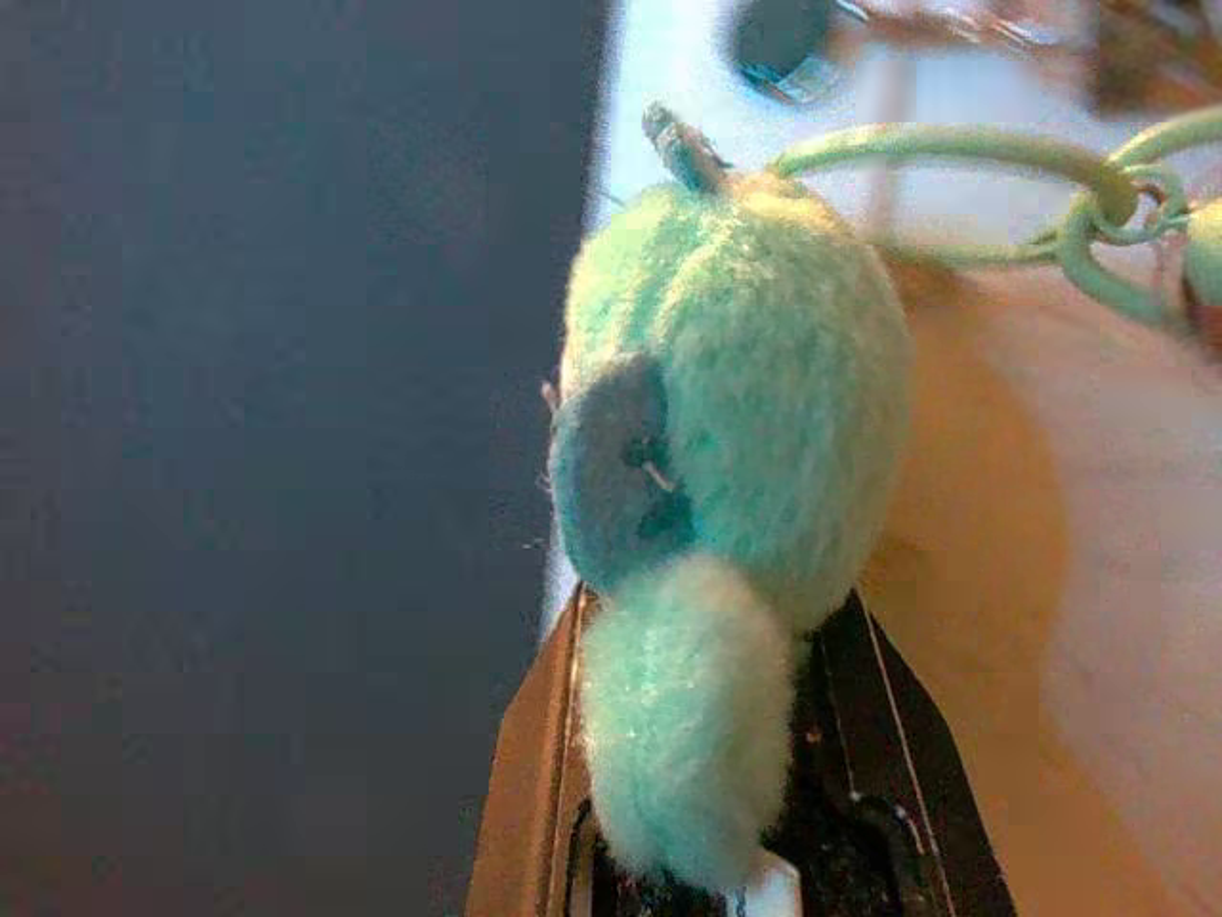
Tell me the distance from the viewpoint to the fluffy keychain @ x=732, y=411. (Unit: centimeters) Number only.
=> 6.5
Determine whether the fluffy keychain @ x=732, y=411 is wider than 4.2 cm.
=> nope
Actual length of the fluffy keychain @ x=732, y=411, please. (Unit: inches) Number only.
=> 2.7
